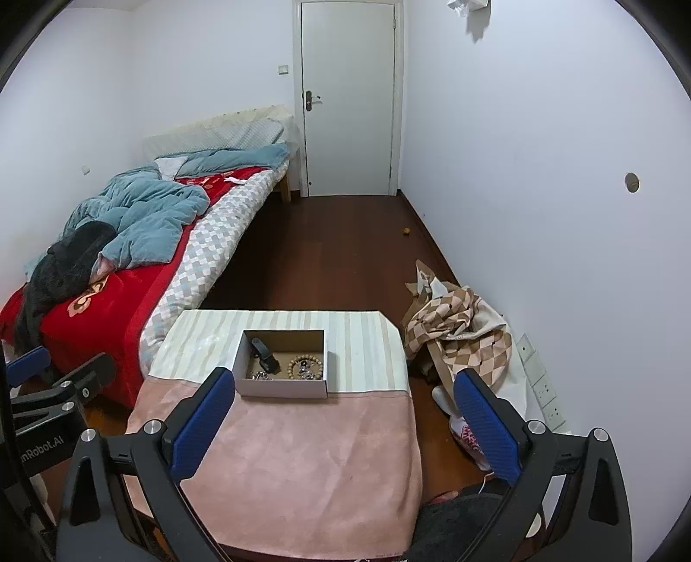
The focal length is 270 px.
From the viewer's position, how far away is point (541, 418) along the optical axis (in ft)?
1.966

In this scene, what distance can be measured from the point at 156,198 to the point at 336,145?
165.0 centimetres

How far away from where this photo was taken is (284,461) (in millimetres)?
383

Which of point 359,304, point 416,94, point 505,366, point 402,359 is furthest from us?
point 416,94

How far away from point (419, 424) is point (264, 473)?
64.1 cm

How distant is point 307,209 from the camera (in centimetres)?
220.7

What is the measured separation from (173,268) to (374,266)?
1.103 m

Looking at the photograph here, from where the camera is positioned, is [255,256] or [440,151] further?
[255,256]

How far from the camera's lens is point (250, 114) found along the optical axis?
69.67 inches

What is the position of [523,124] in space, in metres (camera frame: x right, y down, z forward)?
(0.600, -0.567, 0.604)

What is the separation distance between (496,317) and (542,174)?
0.519 m

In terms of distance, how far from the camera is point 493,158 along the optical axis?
0.839 meters

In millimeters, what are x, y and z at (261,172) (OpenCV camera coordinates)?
(-542, -793, 1557)

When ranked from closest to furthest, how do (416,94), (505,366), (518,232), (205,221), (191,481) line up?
(191,481) < (505,366) < (518,232) < (205,221) < (416,94)

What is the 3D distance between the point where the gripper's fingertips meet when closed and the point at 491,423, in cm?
7.5

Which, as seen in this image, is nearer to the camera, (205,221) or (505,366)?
(505,366)

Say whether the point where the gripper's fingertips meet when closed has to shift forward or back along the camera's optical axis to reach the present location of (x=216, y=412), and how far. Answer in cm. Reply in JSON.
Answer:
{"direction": "back", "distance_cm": 3.9}

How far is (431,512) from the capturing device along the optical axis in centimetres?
33.6

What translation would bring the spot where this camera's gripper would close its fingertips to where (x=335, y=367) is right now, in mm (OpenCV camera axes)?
(-18, 114, 405)

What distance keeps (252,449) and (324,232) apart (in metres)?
1.645

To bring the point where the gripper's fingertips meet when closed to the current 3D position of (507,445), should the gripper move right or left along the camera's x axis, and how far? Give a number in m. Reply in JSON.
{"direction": "right", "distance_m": 0.051}

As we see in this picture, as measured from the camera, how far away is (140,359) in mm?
515

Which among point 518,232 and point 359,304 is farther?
point 359,304

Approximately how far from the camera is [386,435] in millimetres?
422

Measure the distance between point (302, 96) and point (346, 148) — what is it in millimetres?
634

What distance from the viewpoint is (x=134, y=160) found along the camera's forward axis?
6.015 ft

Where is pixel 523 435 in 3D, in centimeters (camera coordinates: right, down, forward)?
(5.8, 4.5, 6.2)
